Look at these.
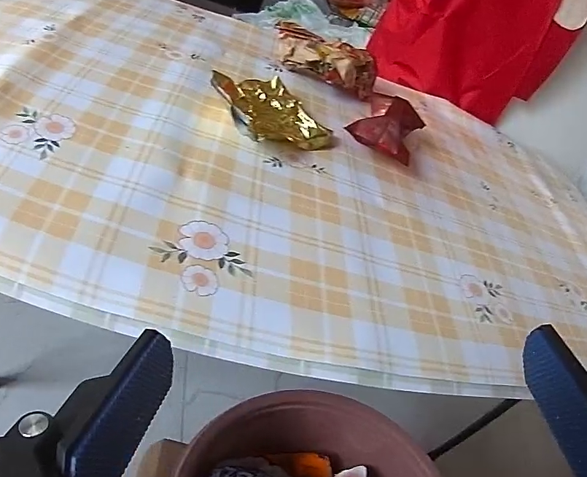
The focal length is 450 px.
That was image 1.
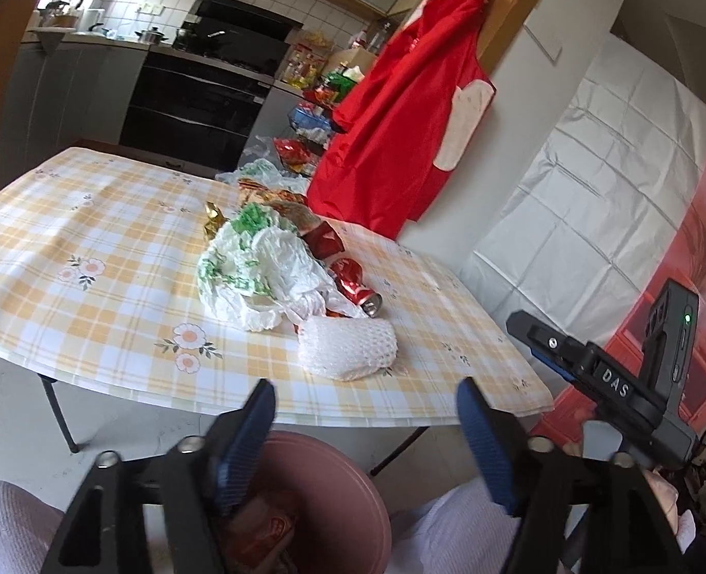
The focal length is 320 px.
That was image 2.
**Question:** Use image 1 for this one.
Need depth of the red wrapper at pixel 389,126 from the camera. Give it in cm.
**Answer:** Approx. 52 centimetres.

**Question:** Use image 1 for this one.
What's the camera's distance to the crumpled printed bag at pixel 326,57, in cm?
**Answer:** Approx. 57 centimetres.

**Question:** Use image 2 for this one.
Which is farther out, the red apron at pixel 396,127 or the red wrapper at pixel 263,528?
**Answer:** The red apron.

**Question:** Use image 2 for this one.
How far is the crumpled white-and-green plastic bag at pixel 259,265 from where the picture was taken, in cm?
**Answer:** Approx. 38 centimetres.

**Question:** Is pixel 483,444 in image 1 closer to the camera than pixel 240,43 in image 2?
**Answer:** Yes.

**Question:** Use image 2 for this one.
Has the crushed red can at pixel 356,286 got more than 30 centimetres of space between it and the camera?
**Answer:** Yes.

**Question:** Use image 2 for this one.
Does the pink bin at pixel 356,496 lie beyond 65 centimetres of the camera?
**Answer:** No.

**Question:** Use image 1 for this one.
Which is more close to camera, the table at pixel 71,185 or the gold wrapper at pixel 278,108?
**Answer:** The table.

